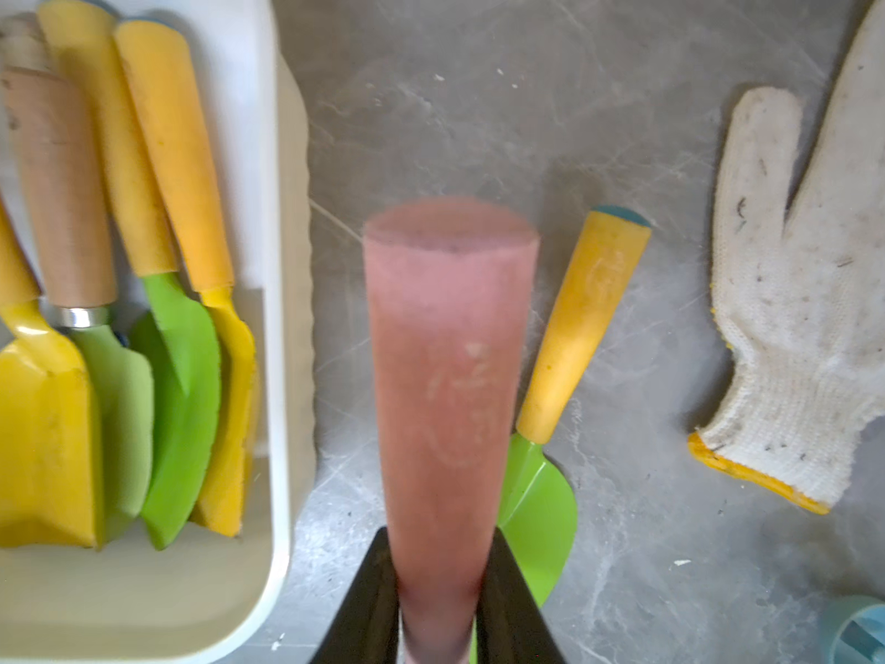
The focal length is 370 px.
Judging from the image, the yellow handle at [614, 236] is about 4.0 inches long.
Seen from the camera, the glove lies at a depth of 6.9 inches.
